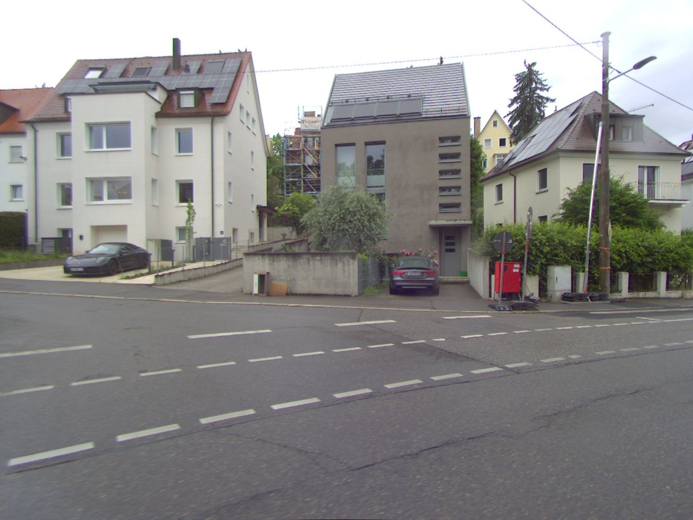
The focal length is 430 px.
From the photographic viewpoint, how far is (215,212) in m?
25.7

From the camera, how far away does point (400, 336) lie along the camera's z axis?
7.66 m

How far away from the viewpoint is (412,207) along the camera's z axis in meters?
22.2

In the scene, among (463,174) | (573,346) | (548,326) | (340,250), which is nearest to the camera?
(573,346)

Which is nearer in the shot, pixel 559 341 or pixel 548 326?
pixel 559 341

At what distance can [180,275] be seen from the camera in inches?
721

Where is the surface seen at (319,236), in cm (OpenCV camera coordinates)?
(-122, -100, 1908)

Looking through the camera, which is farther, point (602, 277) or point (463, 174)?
point (463, 174)

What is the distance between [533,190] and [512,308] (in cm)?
2000

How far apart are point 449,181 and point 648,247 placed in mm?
8948

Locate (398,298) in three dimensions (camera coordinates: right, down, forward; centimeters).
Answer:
(161, 115, 1318)

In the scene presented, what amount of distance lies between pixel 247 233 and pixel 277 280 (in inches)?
646

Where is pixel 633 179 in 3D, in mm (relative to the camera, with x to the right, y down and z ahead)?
(18452, -4990, 27595)

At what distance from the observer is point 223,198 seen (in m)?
26.1

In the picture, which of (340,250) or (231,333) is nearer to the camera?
(231,333)

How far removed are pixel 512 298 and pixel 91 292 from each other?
40.8 feet

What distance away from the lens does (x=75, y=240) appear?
2479 cm

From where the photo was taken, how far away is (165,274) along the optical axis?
1711 centimetres

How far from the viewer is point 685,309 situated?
12663mm

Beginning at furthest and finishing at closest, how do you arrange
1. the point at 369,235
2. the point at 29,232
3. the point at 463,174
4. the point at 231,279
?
the point at 29,232 > the point at 463,174 > the point at 369,235 > the point at 231,279

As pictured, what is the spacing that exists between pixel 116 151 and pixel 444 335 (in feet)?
78.2

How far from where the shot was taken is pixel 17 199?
109 feet

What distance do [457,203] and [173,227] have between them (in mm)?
16793
